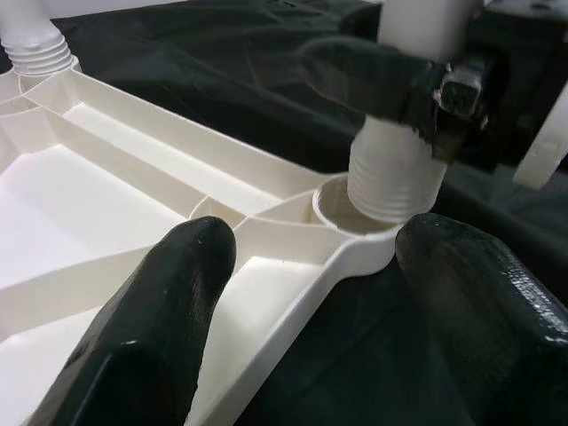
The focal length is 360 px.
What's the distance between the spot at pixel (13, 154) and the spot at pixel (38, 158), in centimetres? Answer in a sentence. From the spot at pixel (13, 154) to the spot at pixel (38, 158) it is 1.4 cm.
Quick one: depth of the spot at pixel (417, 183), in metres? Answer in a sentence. The z-distance from the camera to the spot at pixel (417, 183) is 0.162 m.
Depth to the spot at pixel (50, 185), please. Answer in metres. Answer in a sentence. The spot at pixel (50, 185) sits 0.231 m from the camera.
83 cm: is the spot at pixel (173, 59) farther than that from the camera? No
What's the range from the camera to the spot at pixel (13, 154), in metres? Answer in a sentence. From the lens, the spot at pixel (13, 154) is about 0.246 m away.
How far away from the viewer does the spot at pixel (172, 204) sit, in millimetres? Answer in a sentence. Seen from the camera, the spot at pixel (172, 204) lies at a depth of 220 mm.
